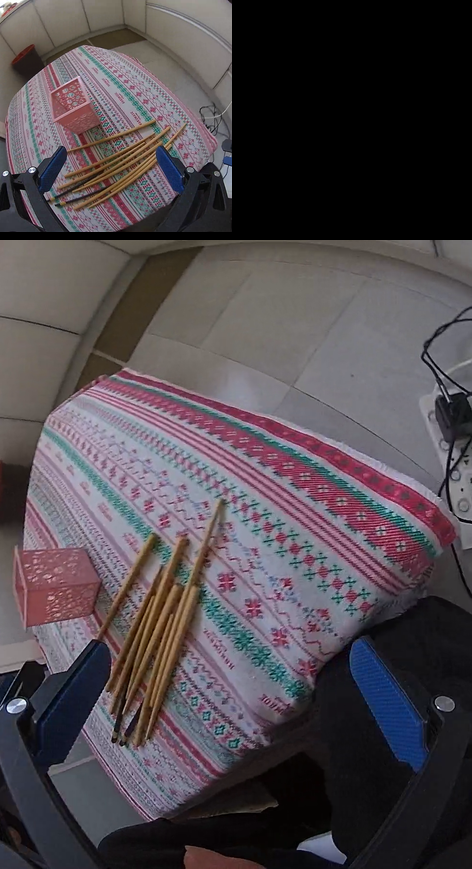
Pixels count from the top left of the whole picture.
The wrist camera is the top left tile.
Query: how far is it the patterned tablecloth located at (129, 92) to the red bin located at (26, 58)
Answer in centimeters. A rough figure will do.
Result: approximately 88 cm
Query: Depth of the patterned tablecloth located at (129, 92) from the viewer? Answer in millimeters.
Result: approximately 297 mm
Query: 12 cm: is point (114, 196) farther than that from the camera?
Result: yep
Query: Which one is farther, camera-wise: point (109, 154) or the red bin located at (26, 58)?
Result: the red bin located at (26, 58)
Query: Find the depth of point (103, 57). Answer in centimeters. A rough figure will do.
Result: approximately 38 cm
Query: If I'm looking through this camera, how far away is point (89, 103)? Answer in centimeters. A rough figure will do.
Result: approximately 18 cm
